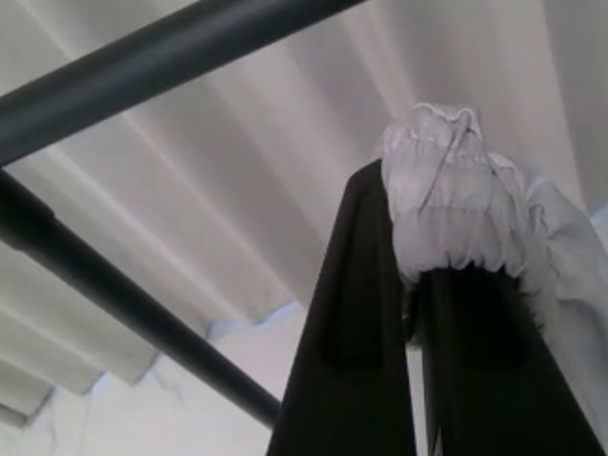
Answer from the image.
point (0, 79) vs point (271, 30) nearer: point (271, 30)
point (32, 10) distance from viewpoint (centimeters): 82
estimated depth of point (104, 327) (centimeters): 146
closer one (point (29, 293), point (113, 147)): point (113, 147)
